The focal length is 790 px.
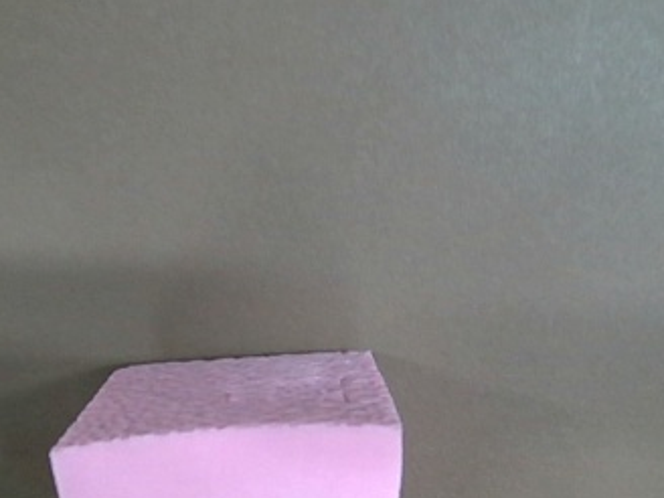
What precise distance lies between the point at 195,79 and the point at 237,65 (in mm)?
10

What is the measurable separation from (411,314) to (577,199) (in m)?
0.048

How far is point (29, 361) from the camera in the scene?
0.189 metres

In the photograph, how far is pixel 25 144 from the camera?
18.4 centimetres

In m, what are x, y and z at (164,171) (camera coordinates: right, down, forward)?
(-0.040, -0.018, 0.186)

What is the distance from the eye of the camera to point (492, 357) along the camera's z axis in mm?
192

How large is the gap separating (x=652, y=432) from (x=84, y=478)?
0.140 meters

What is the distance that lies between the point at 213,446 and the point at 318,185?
0.080 metres

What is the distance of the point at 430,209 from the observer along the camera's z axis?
189mm

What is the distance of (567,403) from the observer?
0.194m

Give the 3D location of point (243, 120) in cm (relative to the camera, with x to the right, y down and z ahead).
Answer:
(-2.1, -3.0, 18.5)

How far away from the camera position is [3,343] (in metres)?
0.189

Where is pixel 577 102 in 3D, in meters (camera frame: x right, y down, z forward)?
(0.057, -0.034, 0.188)

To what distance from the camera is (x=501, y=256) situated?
190 millimetres

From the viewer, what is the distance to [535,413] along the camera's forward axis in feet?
0.635

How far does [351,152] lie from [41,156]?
0.241 ft

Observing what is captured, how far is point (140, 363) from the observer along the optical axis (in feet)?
0.623
